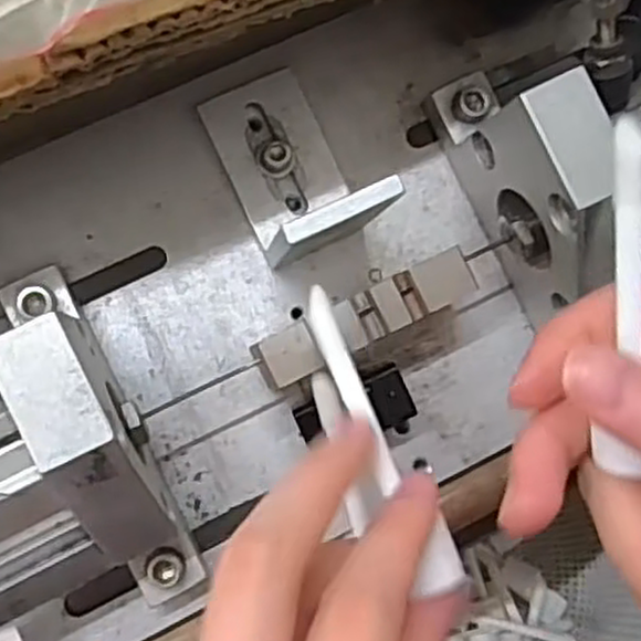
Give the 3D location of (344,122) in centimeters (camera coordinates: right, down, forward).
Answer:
(0.8, -6.9, 28.9)

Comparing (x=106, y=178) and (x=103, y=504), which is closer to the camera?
(x=103, y=504)

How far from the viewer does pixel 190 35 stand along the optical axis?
20.0cm

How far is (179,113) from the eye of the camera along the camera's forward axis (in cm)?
28.3

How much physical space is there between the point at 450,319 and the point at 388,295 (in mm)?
44

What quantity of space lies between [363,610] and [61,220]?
16.5 cm

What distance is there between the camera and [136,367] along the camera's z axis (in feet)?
0.903

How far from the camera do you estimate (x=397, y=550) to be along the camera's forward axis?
0.615 feet

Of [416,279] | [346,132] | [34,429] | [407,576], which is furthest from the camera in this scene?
[346,132]

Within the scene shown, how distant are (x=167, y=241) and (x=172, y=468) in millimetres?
75

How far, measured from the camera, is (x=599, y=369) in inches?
7.23

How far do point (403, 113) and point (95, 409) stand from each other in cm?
15.3

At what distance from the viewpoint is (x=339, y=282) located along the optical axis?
11.33 inches

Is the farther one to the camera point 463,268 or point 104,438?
point 463,268

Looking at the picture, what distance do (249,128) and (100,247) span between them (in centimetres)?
6.4

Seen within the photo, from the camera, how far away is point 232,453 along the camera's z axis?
279 millimetres

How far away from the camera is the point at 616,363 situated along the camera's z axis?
184 mm

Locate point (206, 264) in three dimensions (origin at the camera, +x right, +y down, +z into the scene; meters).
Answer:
(-0.039, -0.019, 0.280)

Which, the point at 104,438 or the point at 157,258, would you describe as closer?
the point at 104,438

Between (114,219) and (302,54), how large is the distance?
8.6 centimetres

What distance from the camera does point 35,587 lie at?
0.233m

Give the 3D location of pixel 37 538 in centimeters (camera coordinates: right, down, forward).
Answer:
(-7.6, 5.9, 22.5)

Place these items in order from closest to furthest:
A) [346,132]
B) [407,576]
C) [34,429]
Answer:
[407,576] → [34,429] → [346,132]
